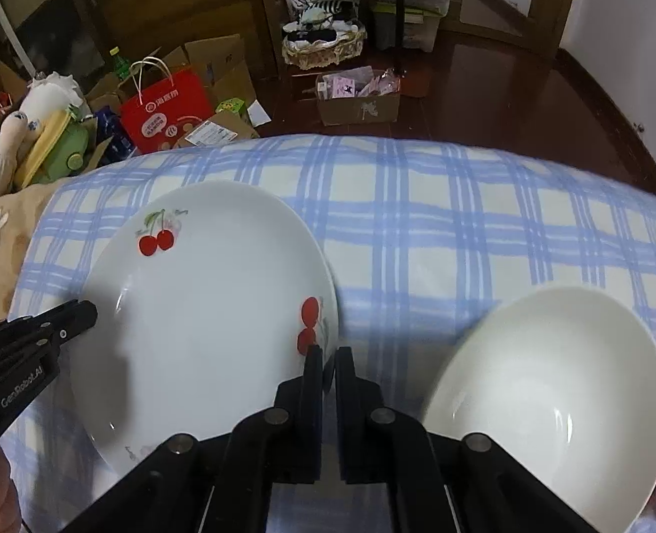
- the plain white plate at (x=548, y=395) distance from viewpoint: 13 cm
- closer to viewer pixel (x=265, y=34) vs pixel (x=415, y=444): pixel (x=415, y=444)
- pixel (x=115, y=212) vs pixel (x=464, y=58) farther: pixel (x=464, y=58)
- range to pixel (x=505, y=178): 19 cm
